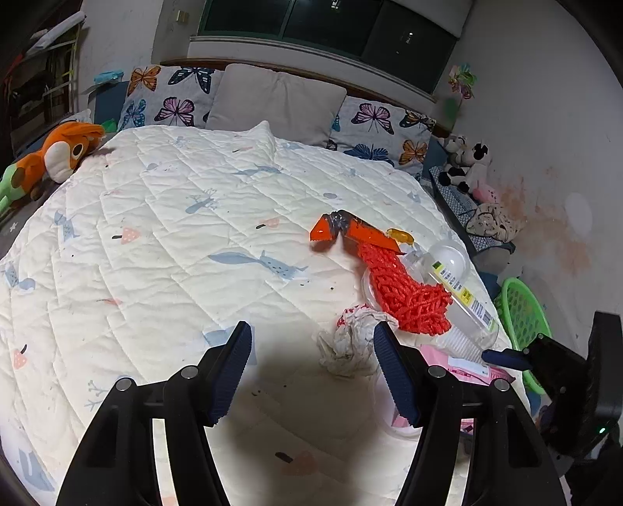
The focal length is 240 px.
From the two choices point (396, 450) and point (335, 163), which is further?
point (335, 163)

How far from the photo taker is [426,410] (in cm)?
6.0

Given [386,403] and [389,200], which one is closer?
[386,403]

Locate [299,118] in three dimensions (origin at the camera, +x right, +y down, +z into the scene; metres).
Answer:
(-0.050, -0.653, 0.927)

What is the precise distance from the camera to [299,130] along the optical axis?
0.952m

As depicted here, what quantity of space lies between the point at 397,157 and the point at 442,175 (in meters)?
0.348

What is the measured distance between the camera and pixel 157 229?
23.9cm

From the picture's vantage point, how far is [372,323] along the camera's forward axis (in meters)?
0.175

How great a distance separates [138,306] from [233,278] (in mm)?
99

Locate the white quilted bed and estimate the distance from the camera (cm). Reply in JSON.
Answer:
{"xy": [155, 234], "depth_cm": 23.3}

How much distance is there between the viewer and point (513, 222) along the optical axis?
895mm

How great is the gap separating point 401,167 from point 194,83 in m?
1.098

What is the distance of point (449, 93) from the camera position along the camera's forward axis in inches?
51.56

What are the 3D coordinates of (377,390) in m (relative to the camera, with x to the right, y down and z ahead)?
(0.059, 0.112, 0.189)

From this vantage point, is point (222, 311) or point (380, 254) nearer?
point (222, 311)

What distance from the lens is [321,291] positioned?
0.245 m

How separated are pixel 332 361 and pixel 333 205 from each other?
247 millimetres

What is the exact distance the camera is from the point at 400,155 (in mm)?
1071
